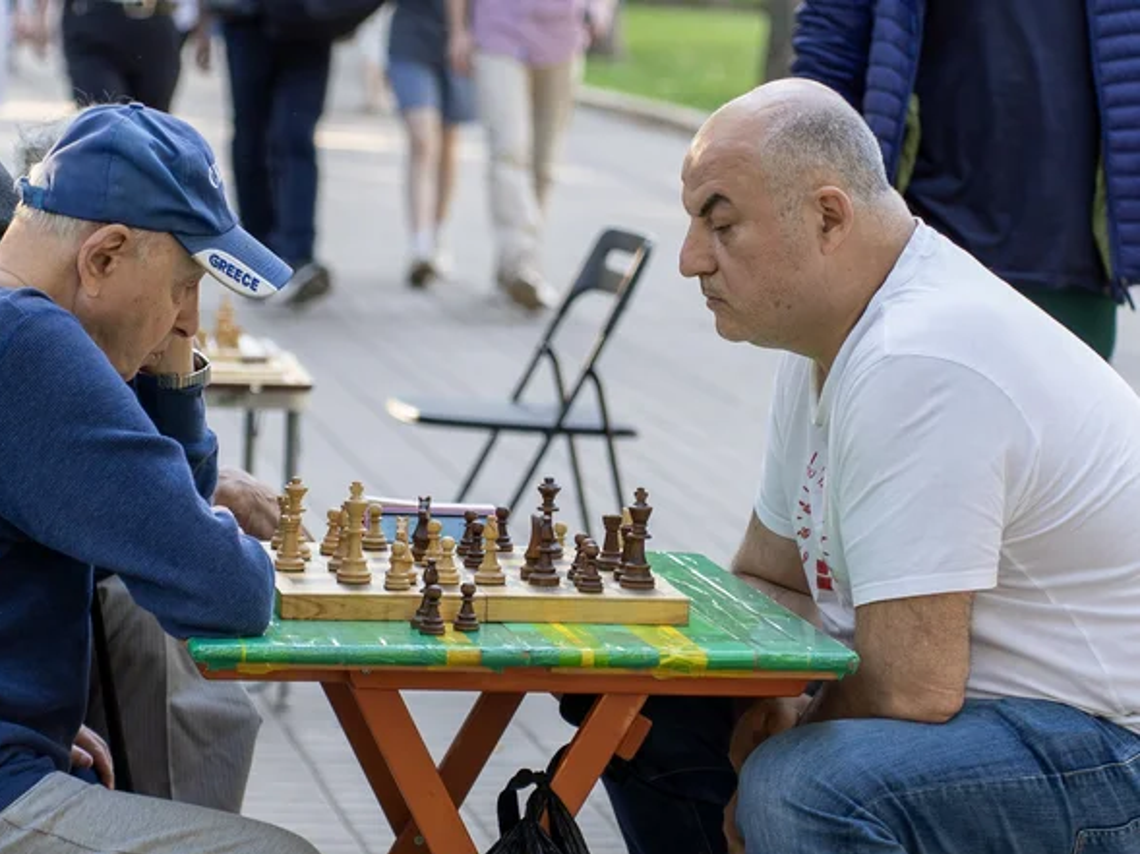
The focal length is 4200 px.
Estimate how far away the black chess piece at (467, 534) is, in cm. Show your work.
Edge pixels: (471, 510), (462, 557)
Actual size: about 6.7 cm
Apparent size = sqrt((471 - 462)^2 + (557 - 510)^2) = 48 px
Distance from the camera = focal length * actual size / apparent size = 4200 * 6.7 / 48 = 586.2 cm
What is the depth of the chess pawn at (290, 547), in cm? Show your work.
Edge pixels: (292, 514), (292, 573)
Actual size: about 7.9 cm
Apparent size = 573 - 514 = 59 px
Distance from the camera = focal length * actual size / apparent size = 4200 * 7.9 / 59 = 562.4 cm
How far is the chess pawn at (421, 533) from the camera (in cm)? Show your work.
Edge pixels: (422, 496), (418, 562)
Actual size: about 9.1 cm
Apparent size = sqrt((422 - 418)^2 + (562 - 496)^2) = 66 px
Distance from the camera = focal length * actual size / apparent size = 4200 * 9.1 / 66 = 579.1 cm
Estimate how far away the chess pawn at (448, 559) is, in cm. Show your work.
Edge pixels: (444, 536), (450, 587)
Actual size: about 6.8 cm
Apparent size = sqrt((450 - 444)^2 + (587 - 536)^2) = 51 px
Distance from the camera = focal length * actual size / apparent size = 4200 * 6.8 / 51 = 560.0 cm
